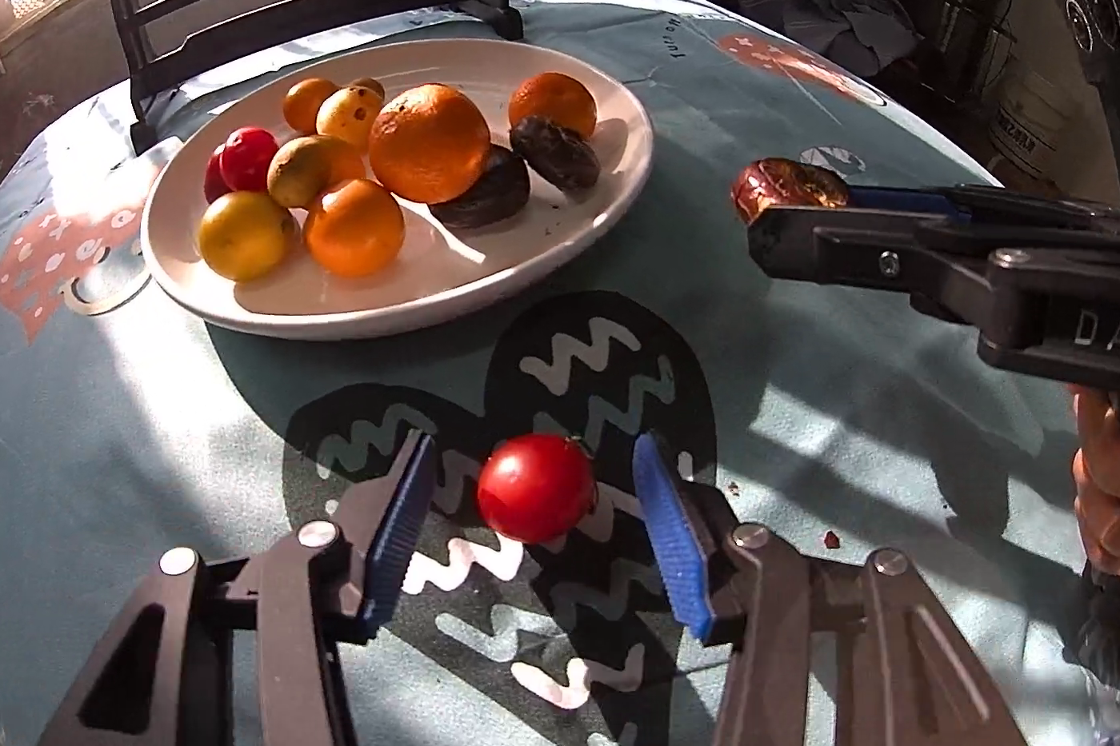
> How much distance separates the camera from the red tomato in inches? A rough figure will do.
4 inches.
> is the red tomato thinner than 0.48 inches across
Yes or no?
No.
